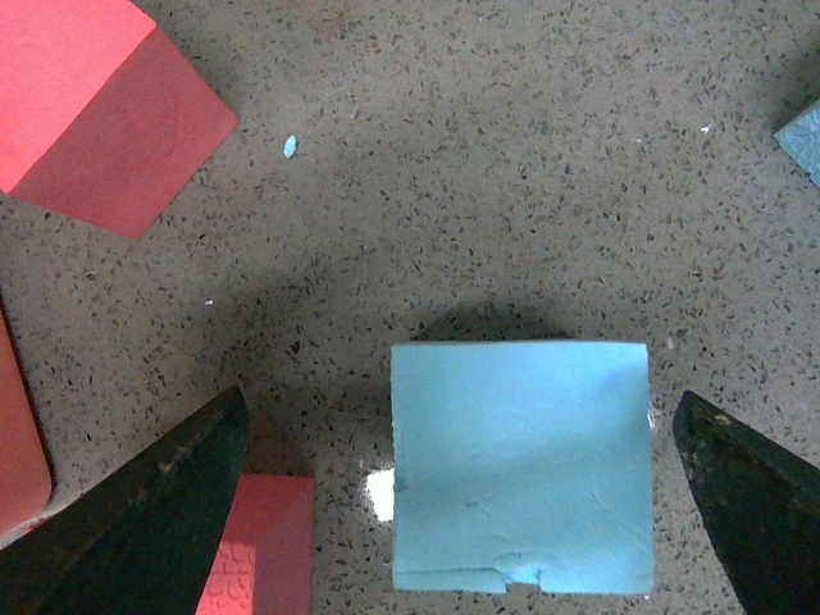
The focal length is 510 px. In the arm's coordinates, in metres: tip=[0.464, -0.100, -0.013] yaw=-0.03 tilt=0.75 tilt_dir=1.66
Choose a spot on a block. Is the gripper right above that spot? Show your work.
Block: pixel (519, 468)
Where the gripper would land: (459, 410)
Offset right in the image: about 0.013 m
Offset up in the image: about -0.013 m
Image right, in the arm's axes = (cos(yaw), sin(yaw)) = (cos(-0.03), sin(-0.03)) = (1.000, -0.030)
Image up, in the arm's axes = (-sin(yaw), cos(yaw)) = (0.030, 1.000)
Move = offset right * image right + offset up * image up = 0.013 * (1.000, -0.030) + (-0.013) * (0.030, 1.000) = (0.013, -0.013) m
Goal = tip + move = (0.464, -0.100) + (0.013, -0.013) = (0.477, -0.113) m
Distance to move = sqrt(0.013^2 + (-0.013)^2) = 0.018 m
Lined up (within 0.02 m)? 0.018 < 0.02, so yes
